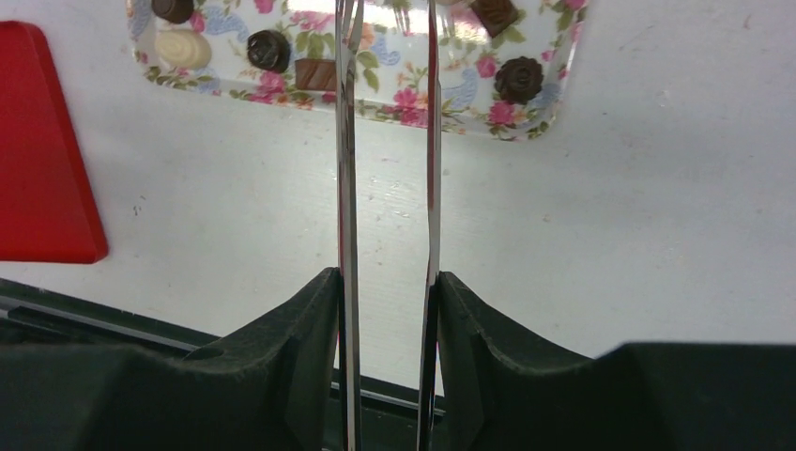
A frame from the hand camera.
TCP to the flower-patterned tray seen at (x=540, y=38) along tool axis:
16.6 cm
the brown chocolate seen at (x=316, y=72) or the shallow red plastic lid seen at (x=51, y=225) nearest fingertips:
the brown chocolate
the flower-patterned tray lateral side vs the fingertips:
right
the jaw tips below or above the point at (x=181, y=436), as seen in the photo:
above
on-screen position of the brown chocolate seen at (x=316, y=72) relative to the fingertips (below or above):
above
